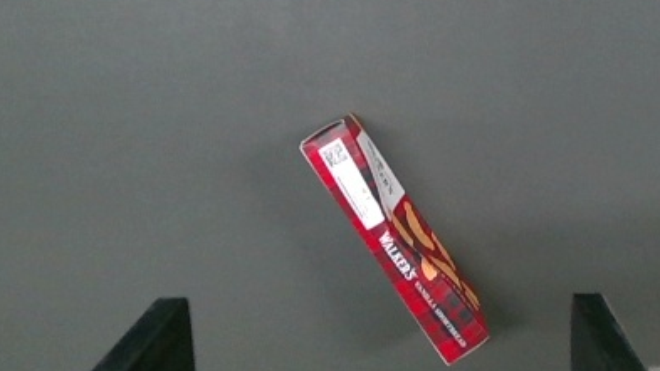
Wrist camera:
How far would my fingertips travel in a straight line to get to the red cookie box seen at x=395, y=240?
About 13.6 inches.

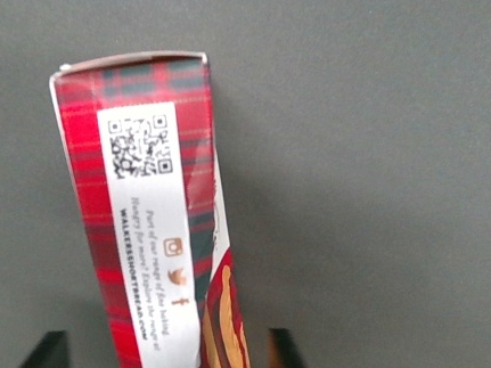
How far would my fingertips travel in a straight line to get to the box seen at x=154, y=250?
About 2.5 inches.

